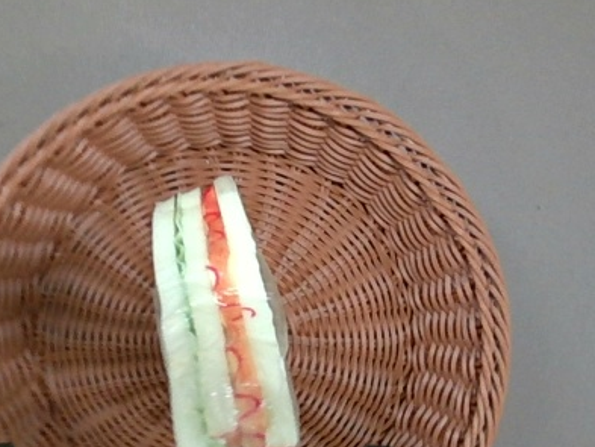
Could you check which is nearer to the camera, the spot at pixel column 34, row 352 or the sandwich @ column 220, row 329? the sandwich @ column 220, row 329
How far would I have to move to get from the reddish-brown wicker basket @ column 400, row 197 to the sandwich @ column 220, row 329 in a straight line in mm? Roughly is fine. 127 millimeters
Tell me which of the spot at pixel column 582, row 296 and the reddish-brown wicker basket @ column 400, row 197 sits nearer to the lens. the reddish-brown wicker basket @ column 400, row 197
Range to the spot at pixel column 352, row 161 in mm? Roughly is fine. 320 millimeters
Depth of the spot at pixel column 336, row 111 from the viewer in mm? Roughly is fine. 293 millimeters
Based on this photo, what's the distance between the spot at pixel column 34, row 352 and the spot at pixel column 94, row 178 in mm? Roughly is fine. 107 millimeters
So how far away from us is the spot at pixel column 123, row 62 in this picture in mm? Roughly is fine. 337 millimeters
